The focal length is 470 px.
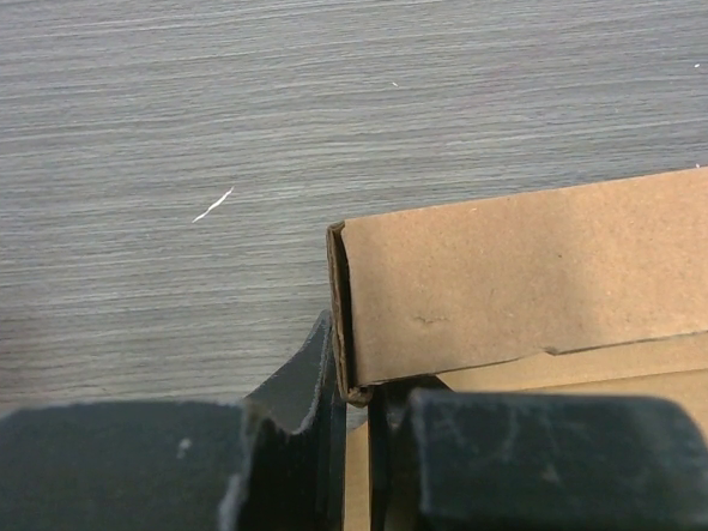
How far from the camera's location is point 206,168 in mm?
242

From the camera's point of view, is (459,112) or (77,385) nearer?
(77,385)

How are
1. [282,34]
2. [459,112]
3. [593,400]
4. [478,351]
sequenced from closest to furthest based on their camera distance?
[593,400] → [478,351] → [459,112] → [282,34]

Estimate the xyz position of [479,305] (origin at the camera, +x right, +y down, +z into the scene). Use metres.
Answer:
(0.021, 0.007, 0.078)

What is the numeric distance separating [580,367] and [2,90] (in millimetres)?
334

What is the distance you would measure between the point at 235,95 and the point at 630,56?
0.683 feet

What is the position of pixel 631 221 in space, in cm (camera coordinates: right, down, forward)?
(4.7, -0.8, 7.8)

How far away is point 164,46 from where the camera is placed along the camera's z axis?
26.7cm

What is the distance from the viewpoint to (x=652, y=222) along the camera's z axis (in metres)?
0.078

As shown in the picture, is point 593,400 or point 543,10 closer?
point 593,400

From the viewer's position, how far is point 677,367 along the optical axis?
19.2 cm

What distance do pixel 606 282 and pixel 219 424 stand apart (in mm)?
67

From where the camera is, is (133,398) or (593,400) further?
(133,398)

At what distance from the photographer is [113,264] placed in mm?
231

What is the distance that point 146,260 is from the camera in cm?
23.0

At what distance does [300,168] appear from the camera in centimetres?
23.7

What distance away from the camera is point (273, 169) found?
0.781 feet

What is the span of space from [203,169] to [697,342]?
24.2cm

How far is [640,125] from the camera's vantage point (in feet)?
0.745

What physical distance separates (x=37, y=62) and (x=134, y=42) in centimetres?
5.7

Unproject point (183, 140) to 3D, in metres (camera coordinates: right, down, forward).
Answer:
(-0.089, -0.065, 0.248)

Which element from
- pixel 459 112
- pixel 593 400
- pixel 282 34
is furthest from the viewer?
pixel 282 34

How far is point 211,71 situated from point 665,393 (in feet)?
0.888
